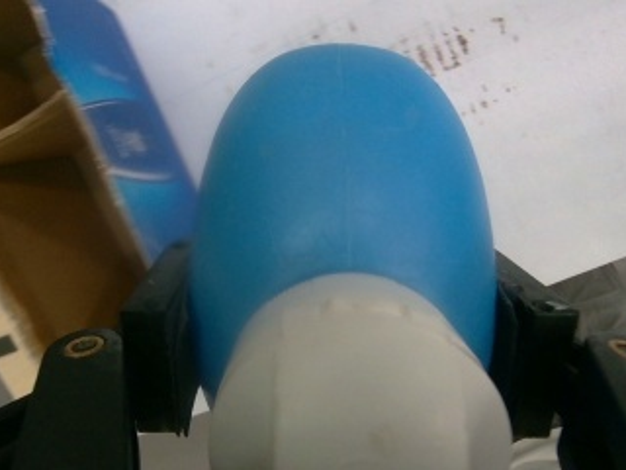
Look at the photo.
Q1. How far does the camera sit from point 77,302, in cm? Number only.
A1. 30.1

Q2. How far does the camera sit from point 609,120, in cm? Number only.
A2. 39.0

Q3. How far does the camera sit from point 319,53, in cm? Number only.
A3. 8.7

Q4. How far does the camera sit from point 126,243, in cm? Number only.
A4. 39.9

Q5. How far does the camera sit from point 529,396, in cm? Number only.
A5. 7.9

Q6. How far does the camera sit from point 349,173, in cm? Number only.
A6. 7.4

